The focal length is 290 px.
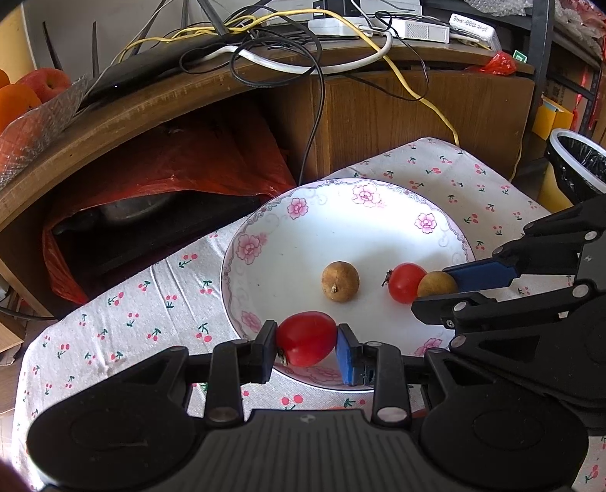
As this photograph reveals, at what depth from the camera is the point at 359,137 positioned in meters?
0.31

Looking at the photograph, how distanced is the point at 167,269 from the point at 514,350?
25.1 centimetres

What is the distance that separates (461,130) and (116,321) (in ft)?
1.59

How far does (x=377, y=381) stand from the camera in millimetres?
75

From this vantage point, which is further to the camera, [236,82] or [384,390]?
[236,82]

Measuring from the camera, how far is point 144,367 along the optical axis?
0.08m

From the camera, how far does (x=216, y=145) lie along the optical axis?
34.1 cm

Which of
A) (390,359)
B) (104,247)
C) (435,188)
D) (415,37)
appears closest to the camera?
(390,359)

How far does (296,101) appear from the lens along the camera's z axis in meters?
0.34

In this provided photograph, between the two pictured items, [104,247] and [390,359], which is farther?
[104,247]

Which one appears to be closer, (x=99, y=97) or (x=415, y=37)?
(x=99, y=97)

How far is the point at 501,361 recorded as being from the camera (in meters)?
0.07

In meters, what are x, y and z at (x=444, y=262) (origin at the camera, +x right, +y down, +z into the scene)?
(0.109, 0.012, 0.202)

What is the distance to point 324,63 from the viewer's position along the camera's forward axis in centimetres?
23.1

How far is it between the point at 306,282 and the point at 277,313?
0.04 meters

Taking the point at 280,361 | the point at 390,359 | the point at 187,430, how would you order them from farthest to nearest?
the point at 280,361
the point at 390,359
the point at 187,430

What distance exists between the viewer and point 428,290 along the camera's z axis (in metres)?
0.16

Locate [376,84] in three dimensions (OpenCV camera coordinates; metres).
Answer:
(0.078, -0.175, 0.267)

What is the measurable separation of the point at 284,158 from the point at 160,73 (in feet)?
0.75

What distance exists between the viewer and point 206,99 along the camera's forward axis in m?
0.21

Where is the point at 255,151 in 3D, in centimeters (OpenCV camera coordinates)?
(-6.9, -13.9, 40.4)

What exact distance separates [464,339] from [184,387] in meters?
0.10

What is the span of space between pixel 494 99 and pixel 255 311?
17.97 inches
